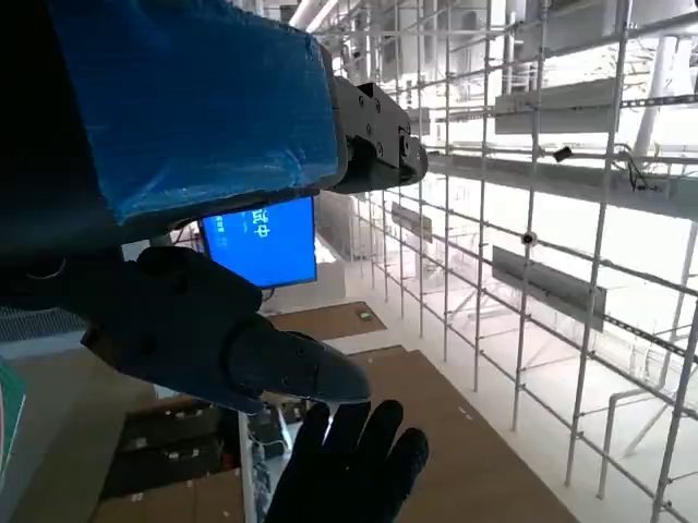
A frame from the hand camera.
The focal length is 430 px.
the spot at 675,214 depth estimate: 192 cm.
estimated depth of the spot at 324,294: 475 cm.
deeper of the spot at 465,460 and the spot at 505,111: The spot at 505,111.
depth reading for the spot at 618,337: 248 cm.
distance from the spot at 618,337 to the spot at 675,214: 86 cm.
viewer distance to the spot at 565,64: 240 cm.
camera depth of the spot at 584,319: 261 cm.
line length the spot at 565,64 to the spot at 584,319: 150 cm.
